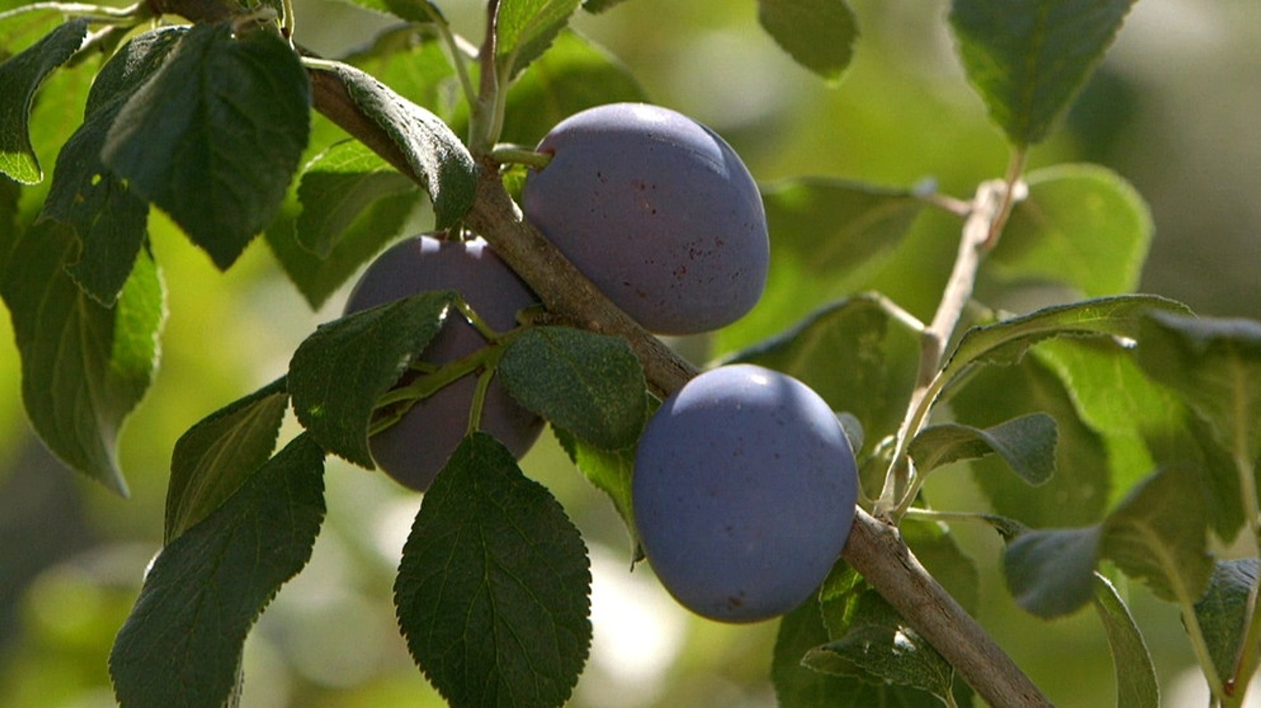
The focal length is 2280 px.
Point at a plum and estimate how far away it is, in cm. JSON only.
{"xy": [744, 493], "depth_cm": 37.7}
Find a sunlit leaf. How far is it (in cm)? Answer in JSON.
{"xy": [493, 585], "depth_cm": 38.6}
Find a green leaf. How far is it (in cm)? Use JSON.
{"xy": [96, 183], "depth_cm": 37.7}
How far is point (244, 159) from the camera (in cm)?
35.1
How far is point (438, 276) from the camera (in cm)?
41.9
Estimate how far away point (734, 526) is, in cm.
37.6
